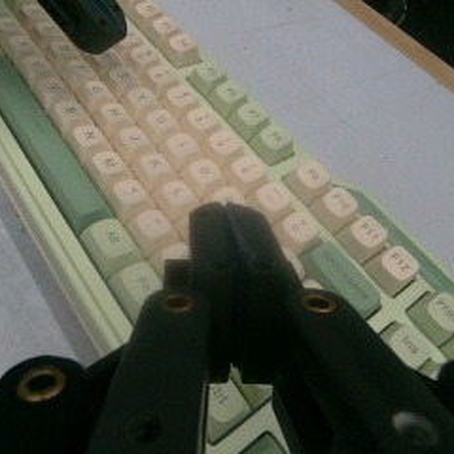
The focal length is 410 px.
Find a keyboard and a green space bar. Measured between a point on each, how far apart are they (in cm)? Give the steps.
Keyboard: at (125, 135), depth ≈ 19.8 cm
Green space bar: at (78, 199), depth ≈ 17.2 cm
Offset across the image ≈ 3.6 cm
Depth offset = 19.8 − 17.2 = 2.6 cm
Distance = √(offset across the image² + depth offset²) = √(3.6² + 2.6²) = 4.4 cm
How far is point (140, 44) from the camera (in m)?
0.241
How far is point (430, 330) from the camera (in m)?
0.171
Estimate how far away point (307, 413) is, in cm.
6.7
